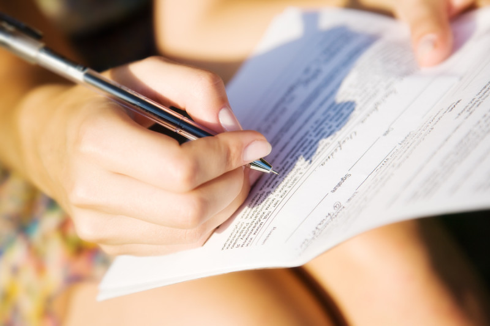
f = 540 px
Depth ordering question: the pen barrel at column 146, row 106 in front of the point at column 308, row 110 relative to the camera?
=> Yep.
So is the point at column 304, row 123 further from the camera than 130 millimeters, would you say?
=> Yep.
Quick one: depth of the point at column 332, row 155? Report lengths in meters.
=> Somewhere near 0.270 meters.
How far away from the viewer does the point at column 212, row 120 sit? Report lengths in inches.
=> About 10.0 inches.
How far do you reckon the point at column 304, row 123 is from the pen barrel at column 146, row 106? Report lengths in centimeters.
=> It's about 9.2 centimeters.
